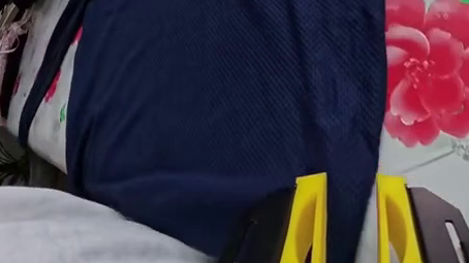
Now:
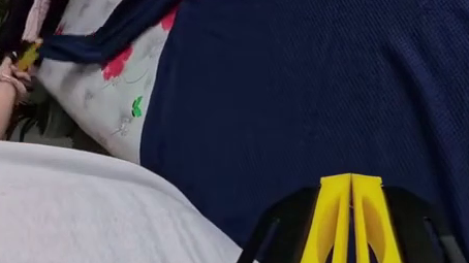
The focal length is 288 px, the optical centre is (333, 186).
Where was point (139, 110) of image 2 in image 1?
[63, 117]
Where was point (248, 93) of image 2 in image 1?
[121, 62]
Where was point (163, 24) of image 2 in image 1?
[76, 38]
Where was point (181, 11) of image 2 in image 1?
[85, 23]
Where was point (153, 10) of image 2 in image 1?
[70, 32]
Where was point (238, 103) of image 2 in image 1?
[115, 74]
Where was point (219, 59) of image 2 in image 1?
[106, 46]
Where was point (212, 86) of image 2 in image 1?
[101, 69]
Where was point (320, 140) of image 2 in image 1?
[166, 75]
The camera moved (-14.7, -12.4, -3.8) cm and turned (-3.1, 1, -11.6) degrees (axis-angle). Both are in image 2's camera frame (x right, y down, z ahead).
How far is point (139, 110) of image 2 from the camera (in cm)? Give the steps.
Same point in image 1: (63, 117)
Lens distortion: too large to triangulate
Depth by eye ≈ 40.2 cm
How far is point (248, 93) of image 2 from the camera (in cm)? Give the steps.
Same point in image 1: (121, 62)
Lens distortion: too large to triangulate
Depth by eye ≈ 32.9 cm
